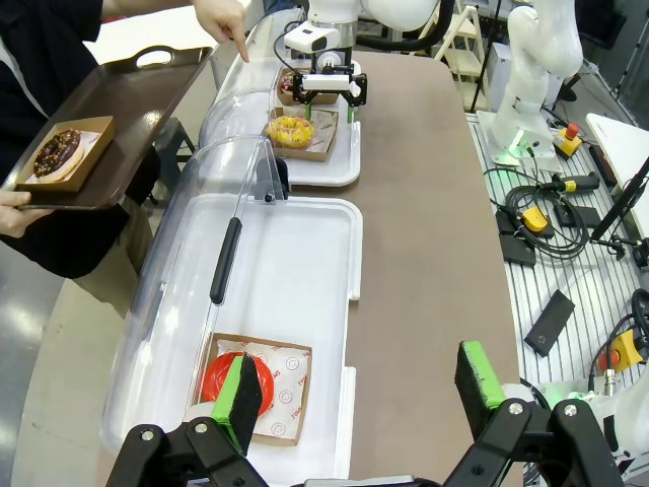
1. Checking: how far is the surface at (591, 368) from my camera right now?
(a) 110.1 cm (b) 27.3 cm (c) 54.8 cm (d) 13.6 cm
(c)
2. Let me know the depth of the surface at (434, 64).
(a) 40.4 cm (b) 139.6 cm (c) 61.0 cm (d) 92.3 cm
(d)
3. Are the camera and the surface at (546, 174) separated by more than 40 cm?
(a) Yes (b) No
(a)
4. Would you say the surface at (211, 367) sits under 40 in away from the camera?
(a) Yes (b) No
(a)
